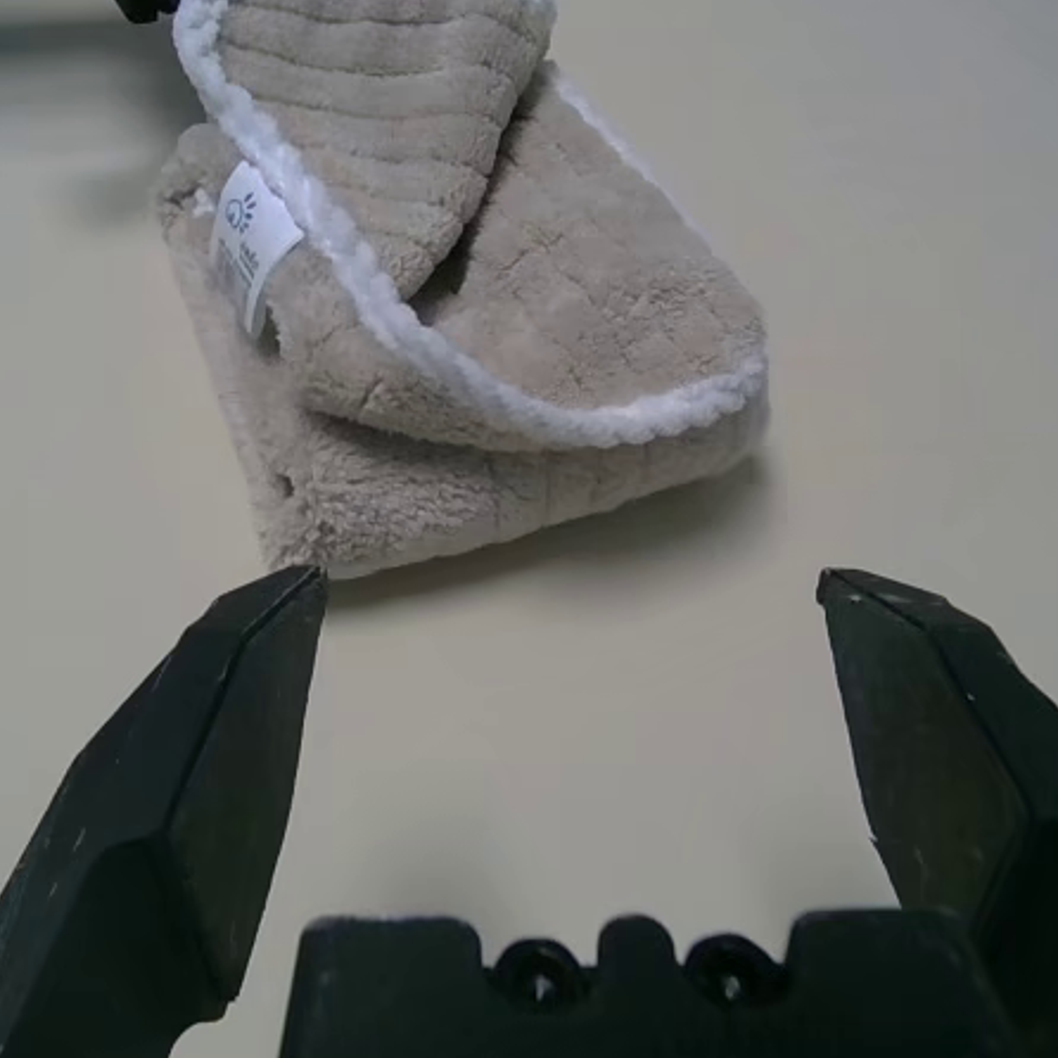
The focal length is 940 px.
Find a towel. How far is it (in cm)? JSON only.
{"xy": [487, 309], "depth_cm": 23.5}
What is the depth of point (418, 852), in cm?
17.9
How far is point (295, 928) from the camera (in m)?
0.168
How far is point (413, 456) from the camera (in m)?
0.209
